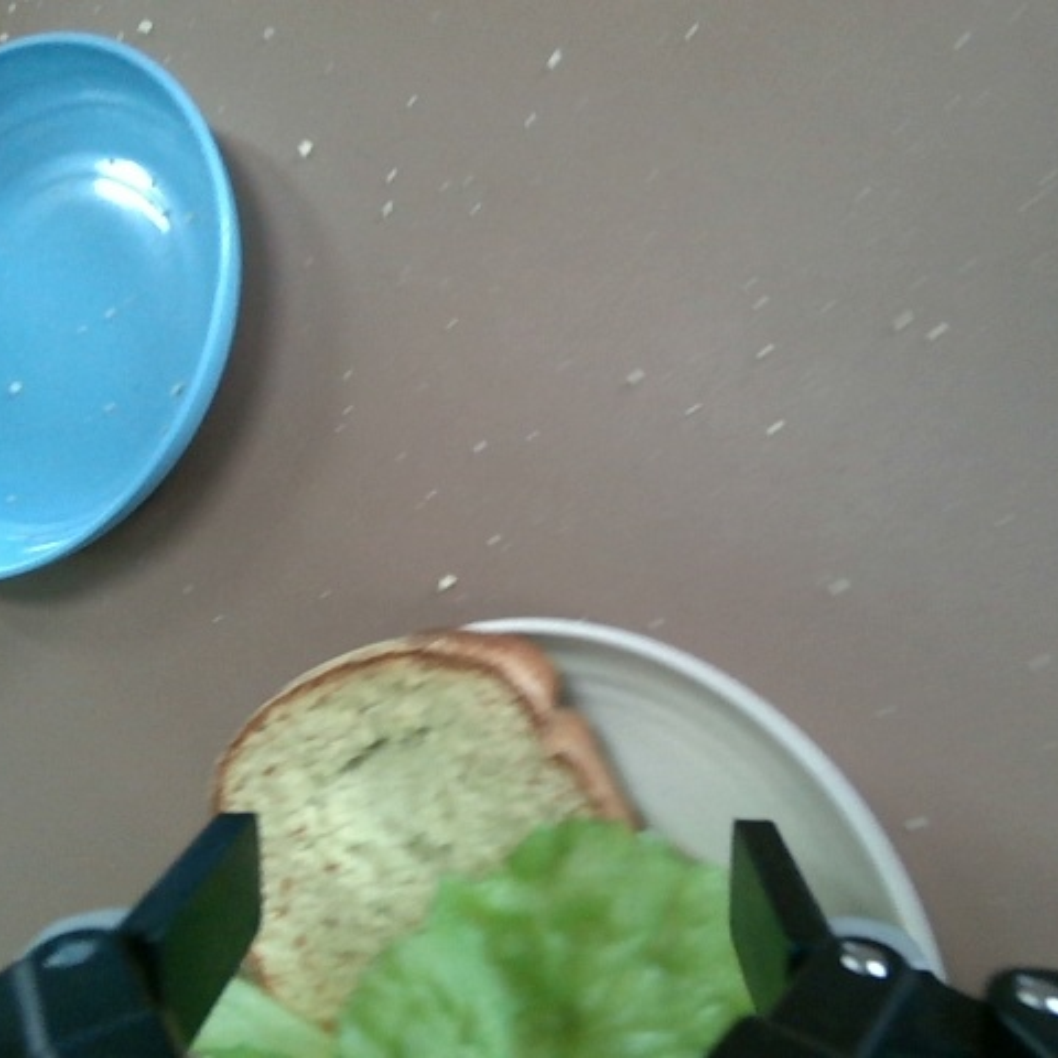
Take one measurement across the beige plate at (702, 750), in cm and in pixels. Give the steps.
Actual span ≈ 12.3 cm
Edges: (499, 619), (922, 910)
Apparent span = sqrt((922 - 499)^2 + (910 - 619)^2) = 513 px
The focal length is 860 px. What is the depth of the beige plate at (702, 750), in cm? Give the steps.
Depth = focal length * actual span / apparent span = 860 * 12.3 / 513 = 20.6 cm
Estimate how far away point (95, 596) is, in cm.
30.5
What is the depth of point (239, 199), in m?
0.307
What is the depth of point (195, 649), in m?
0.288
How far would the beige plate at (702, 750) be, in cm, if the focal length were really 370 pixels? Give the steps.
Depth = focal length * actual span / apparent span = 370 * 12.3 / 513 = 8.9 cm
